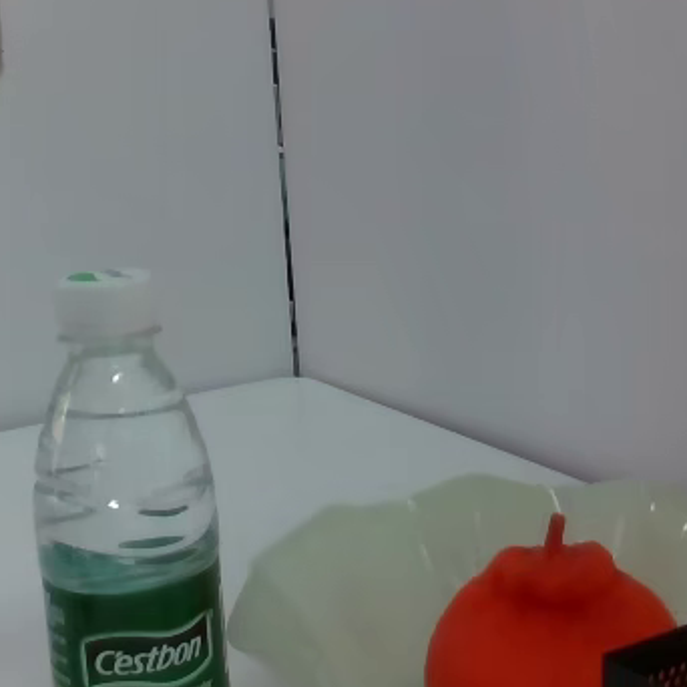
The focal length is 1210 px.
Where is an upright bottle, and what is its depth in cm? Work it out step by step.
Position in the image: (131, 541)
Endpoints: (37, 543), (217, 530)
Size in the image = √((217 - 37)² + (543 - 530)²) = 180 px
True size ≈ 5.8 cm
Distance from the camera = focal length · true size / size in the image = 1210 · 5.8 / 180 = 39.0 cm
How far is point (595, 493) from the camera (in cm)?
52.3
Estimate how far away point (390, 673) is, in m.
0.47
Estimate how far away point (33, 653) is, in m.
0.53
